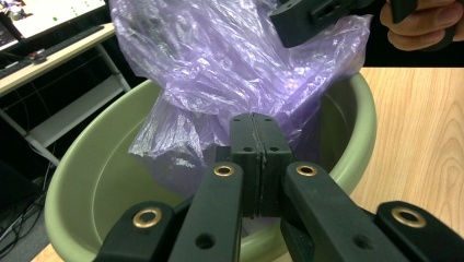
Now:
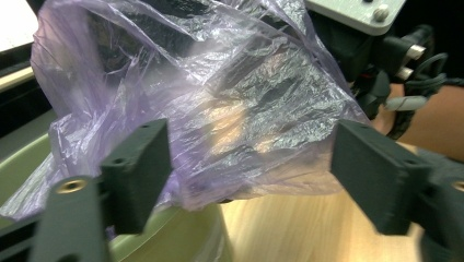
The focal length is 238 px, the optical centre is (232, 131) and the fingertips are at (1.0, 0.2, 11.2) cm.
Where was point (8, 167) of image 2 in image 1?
[108, 118]
